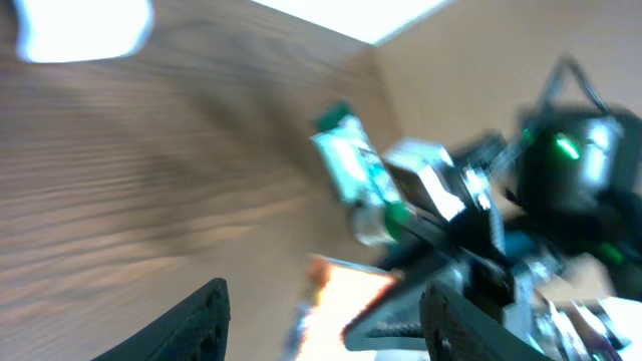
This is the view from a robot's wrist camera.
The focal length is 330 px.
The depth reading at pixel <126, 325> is 27 cm.
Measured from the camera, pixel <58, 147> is 27 cm away.
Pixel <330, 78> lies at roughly 69 cm from the camera.
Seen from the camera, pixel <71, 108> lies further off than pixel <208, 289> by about 20 cm.
